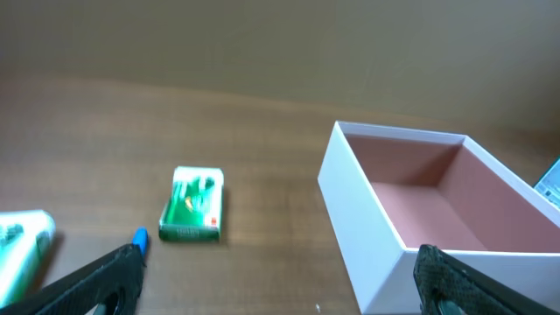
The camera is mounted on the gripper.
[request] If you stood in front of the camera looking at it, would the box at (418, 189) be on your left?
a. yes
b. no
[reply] a
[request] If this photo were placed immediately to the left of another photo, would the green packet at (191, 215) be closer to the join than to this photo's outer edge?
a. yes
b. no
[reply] b
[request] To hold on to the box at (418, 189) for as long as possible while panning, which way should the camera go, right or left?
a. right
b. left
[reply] a
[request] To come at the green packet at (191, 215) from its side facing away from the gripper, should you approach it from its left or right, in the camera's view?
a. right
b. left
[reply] b
